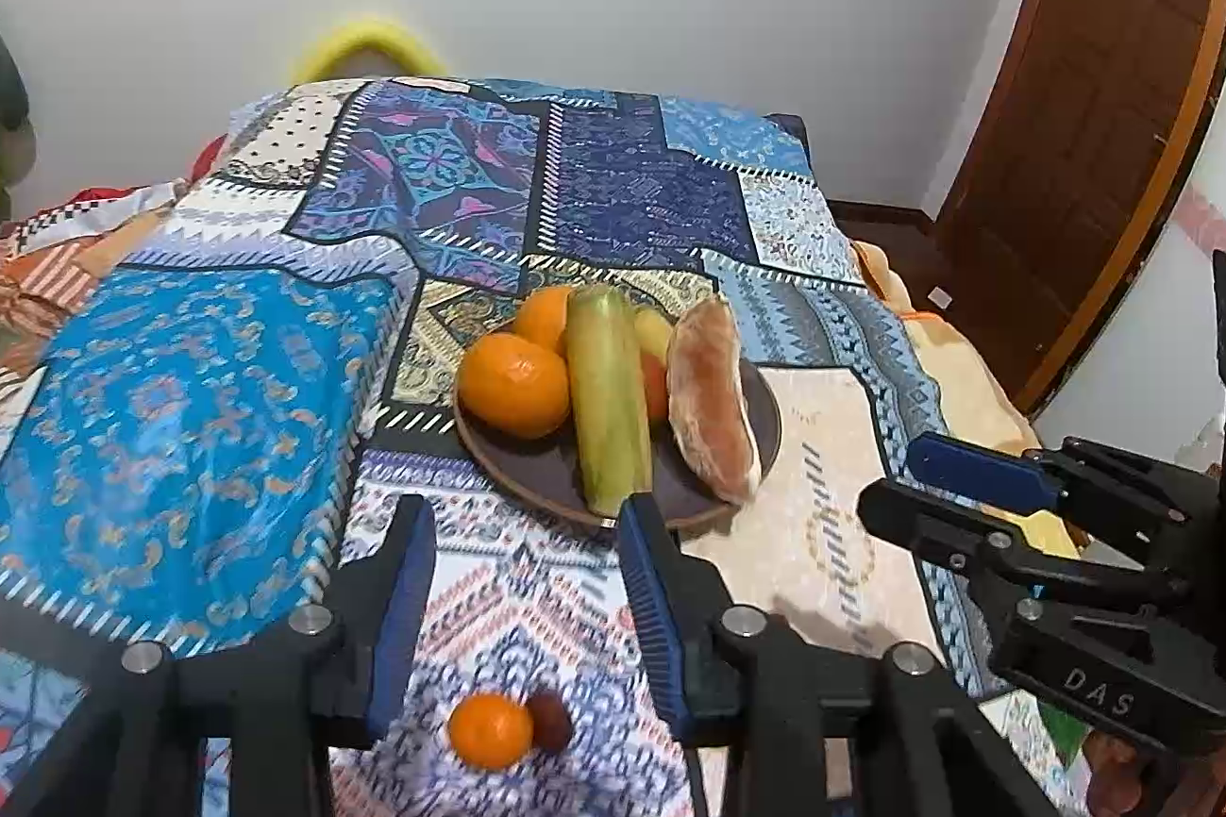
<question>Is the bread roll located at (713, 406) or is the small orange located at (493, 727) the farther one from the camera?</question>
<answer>the bread roll</answer>
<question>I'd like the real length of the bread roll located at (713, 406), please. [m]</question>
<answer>~0.100 m</answer>
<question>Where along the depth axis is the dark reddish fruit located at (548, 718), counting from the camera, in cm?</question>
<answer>~20.6 cm</answer>
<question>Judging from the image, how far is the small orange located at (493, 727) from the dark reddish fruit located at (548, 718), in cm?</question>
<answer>~2.7 cm</answer>
